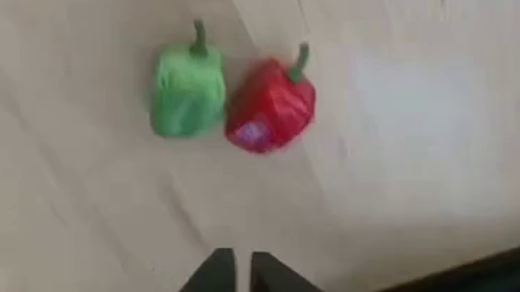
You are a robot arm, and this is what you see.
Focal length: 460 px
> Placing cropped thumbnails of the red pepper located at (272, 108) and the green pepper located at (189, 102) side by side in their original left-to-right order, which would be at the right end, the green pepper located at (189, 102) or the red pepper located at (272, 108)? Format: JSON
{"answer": "the red pepper"}
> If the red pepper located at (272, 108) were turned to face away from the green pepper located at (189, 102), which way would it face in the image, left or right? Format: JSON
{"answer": "right"}
